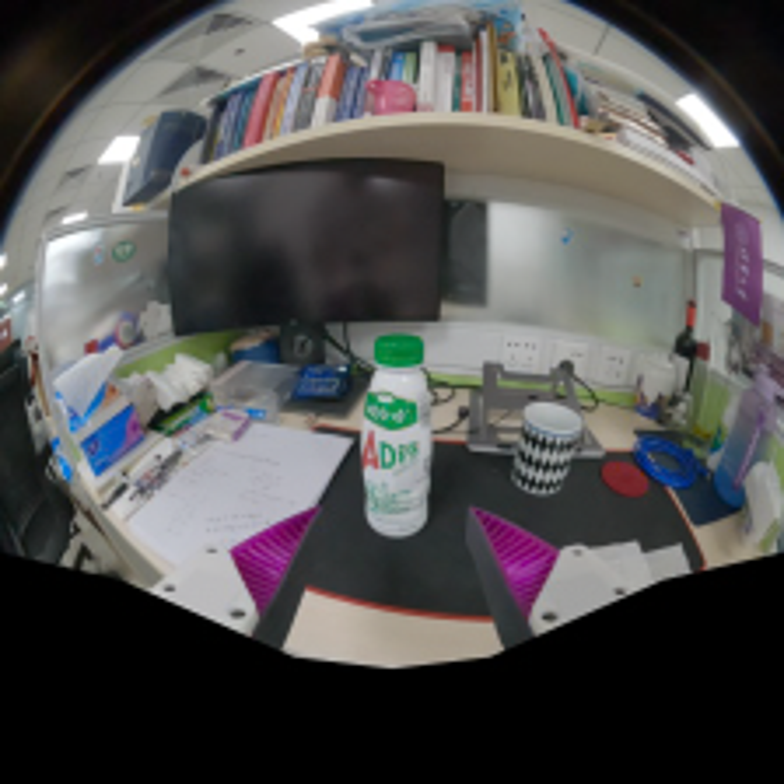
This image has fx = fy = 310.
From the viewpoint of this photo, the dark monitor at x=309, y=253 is 0.502m away.
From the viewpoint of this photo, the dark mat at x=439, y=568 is 0.249m away.
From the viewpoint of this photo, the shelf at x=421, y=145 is 0.370m away.
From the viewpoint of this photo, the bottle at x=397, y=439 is 0.241m away.
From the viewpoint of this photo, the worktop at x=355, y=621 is 0.196m away.
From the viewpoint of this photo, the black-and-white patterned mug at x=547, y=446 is 0.315m away.
